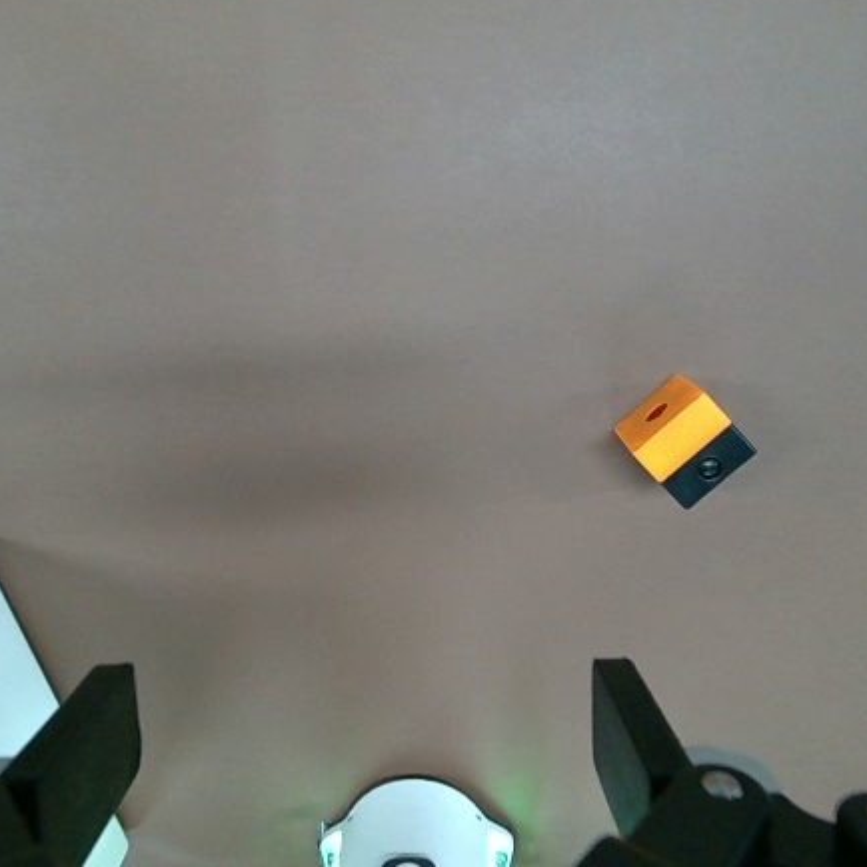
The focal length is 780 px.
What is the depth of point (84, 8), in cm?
60.1
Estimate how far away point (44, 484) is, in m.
0.689
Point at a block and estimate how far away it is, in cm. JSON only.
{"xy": [680, 436], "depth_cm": 58.5}
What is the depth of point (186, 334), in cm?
65.5
